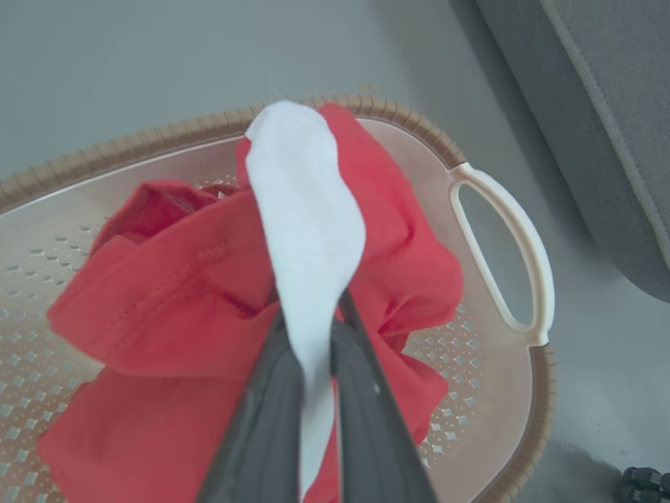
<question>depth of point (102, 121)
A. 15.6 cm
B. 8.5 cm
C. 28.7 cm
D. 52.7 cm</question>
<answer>C. 28.7 cm</answer>
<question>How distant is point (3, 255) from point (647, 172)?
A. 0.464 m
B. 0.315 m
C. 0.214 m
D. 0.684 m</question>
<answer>A. 0.464 m</answer>
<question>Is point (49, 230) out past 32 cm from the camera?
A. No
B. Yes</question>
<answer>A. No</answer>
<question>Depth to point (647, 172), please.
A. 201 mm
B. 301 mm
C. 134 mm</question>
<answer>B. 301 mm</answer>
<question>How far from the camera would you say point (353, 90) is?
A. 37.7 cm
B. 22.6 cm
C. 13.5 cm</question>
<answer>A. 37.7 cm</answer>
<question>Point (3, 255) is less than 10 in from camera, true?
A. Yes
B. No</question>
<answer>A. Yes</answer>
